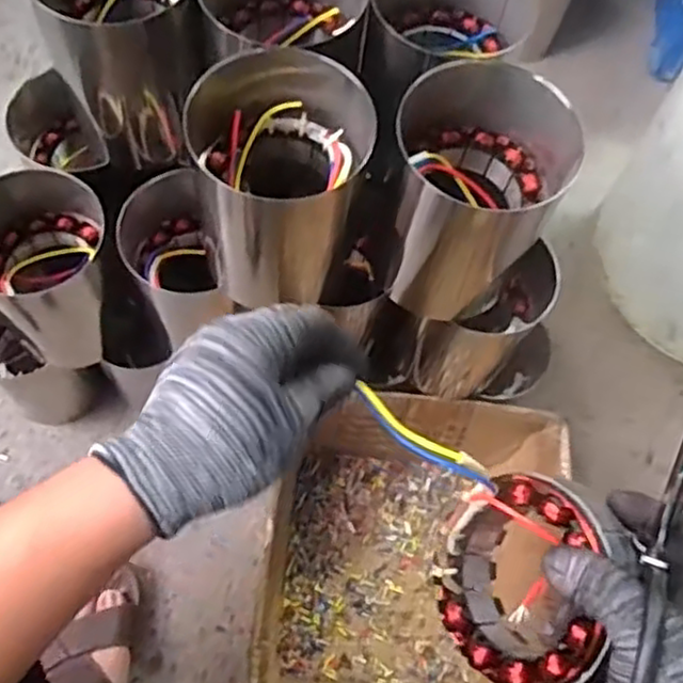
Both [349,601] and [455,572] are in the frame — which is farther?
[349,601]

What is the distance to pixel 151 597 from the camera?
2.614 ft

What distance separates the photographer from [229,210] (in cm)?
51.6

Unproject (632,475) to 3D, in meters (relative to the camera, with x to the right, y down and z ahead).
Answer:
(0.352, 0.162, 0.903)

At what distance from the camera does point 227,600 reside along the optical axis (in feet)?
2.62

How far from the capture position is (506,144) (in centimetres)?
55.6

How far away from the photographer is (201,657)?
77.4cm

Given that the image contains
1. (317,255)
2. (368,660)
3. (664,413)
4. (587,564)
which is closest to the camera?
(587,564)

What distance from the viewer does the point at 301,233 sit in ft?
1.79

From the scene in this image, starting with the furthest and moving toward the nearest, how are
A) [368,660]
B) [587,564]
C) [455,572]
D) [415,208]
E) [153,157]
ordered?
[368,660] > [153,157] > [415,208] > [455,572] > [587,564]

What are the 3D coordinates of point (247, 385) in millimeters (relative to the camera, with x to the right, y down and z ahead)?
(-47, 22, 368)

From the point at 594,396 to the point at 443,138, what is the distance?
19.58 inches

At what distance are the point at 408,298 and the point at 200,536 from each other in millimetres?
381

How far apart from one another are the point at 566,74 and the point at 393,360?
642 millimetres

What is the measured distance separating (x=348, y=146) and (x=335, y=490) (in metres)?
0.43

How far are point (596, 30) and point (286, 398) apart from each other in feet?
3.56

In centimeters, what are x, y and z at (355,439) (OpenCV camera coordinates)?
(1.6, 10.7, 81.1)

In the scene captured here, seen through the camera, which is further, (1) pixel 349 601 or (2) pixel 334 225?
(1) pixel 349 601

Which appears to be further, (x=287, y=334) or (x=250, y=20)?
(x=250, y=20)

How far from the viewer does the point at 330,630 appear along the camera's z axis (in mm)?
784

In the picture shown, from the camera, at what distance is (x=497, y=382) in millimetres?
830

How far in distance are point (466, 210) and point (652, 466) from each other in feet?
1.76

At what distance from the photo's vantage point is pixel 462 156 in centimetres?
57.0
